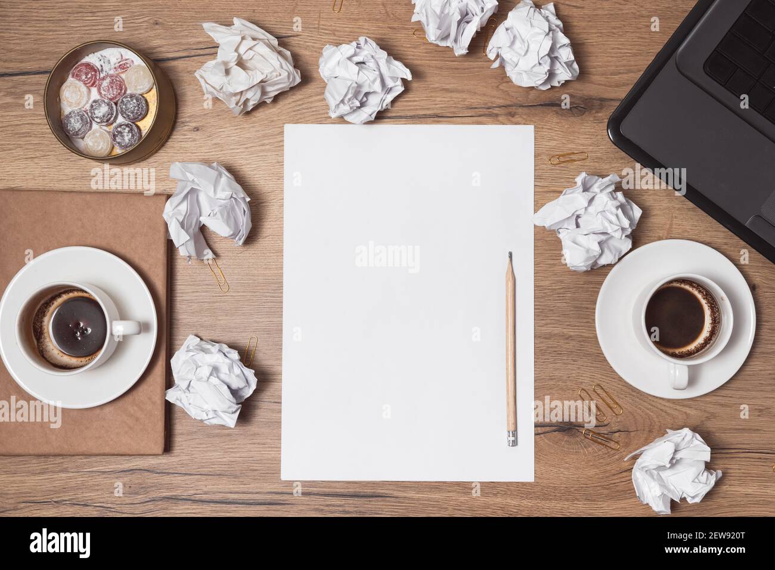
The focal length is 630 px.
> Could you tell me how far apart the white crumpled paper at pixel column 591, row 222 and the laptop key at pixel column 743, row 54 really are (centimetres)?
roughly 16.9 centimeters
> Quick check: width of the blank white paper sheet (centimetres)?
Close to 20.9 centimeters.
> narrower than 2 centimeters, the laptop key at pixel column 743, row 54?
Nope.
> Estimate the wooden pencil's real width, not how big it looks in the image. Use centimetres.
0.8 centimeters wide.
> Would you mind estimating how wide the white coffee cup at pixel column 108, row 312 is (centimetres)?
Best guess: 7.1 centimeters.
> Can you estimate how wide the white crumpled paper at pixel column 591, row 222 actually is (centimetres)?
8.5 centimeters
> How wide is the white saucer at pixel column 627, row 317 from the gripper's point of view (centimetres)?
Maybe 13.0 centimeters.
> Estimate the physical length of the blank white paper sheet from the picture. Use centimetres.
It's about 29.5 centimeters long.
